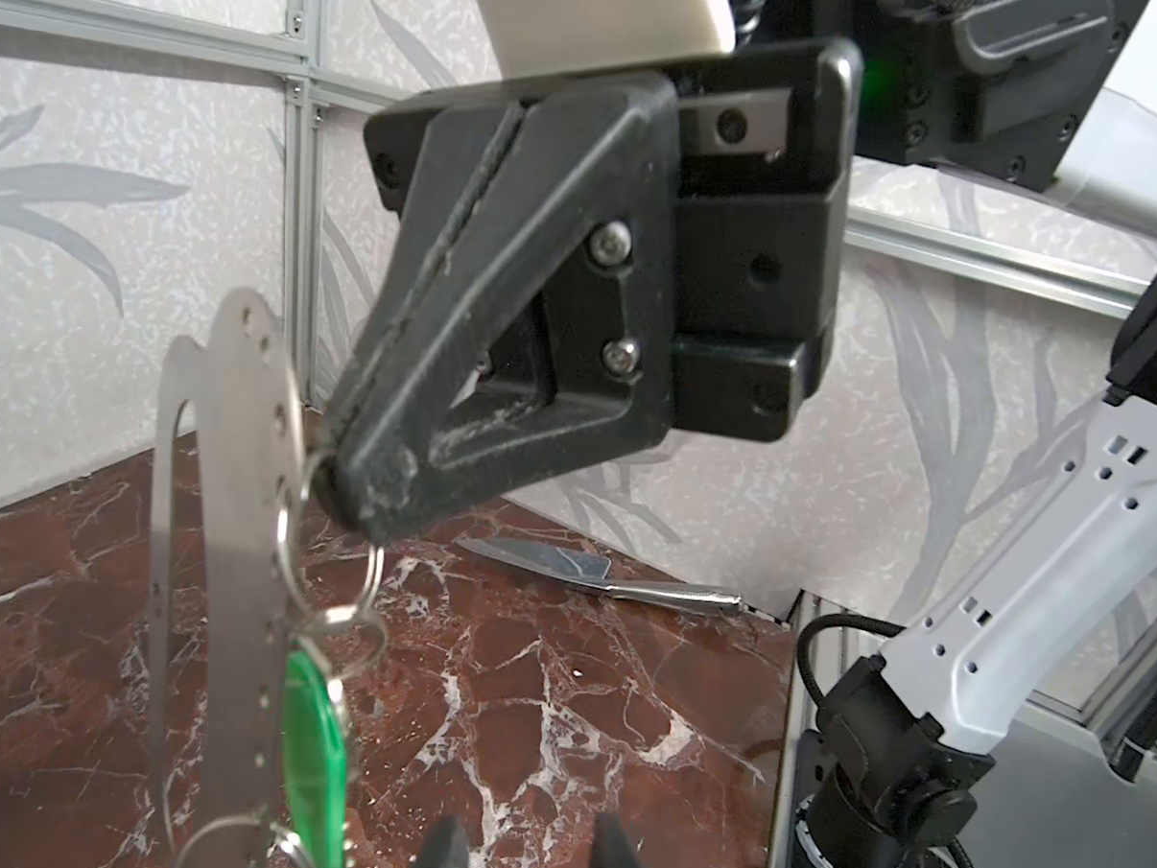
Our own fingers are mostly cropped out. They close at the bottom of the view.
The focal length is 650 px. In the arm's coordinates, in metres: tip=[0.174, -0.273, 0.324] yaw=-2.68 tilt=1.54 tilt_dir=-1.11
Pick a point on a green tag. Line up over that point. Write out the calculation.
Green tag: pixel (311, 776)
Where the gripper would land: below the picture
Gap right in the picture ~ -0.032 m
Gap up in the picture ~ 0.008 m
Picture right, in the arm's axes = (cos(yaw), sin(yaw)) = (cos(-2.68), sin(-2.68)) = (-0.895, -0.445)
Picture up, in the arm's axes = (-sin(yaw), cos(yaw)) = (0.445, -0.895)
Move = gap right * picture right + gap up * picture up = -0.032 * (-0.895, -0.445) + 0.008 * (0.445, -0.895) = (0.032, 0.007) m
New position = tip + move = (0.174, -0.273) + (0.032, 0.007) = (0.206, -0.266) m
Distance to move = sqrt(0.032**2 + 0.007**2) = 0.033 m
Lined up before moving (within 0.02 m)? 0.033 >= 0.02, so no
